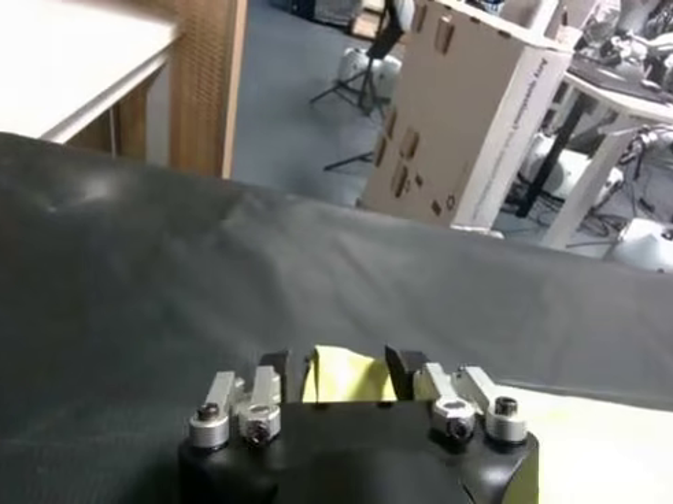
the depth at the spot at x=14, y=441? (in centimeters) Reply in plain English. From the viewpoint of this photo, the spot at x=14, y=441 is 16.2 centimeters away.
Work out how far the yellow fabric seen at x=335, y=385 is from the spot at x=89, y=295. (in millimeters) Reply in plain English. As the crow flies, the yellow fabric seen at x=335, y=385 to the spot at x=89, y=295 is 135 millimeters.
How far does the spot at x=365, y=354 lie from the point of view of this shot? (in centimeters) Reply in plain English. The camera sees the spot at x=365, y=354 at a depth of 23.8 centimeters.
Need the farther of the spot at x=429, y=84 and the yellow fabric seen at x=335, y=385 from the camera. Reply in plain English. Depth comparison of the spot at x=429, y=84 and the yellow fabric seen at x=335, y=385: the farther is the spot at x=429, y=84.
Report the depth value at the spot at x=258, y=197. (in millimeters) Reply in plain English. The spot at x=258, y=197 lies at roughly 340 millimeters from the camera.
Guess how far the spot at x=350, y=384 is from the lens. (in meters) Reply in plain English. The camera sees the spot at x=350, y=384 at a depth of 0.243 meters.
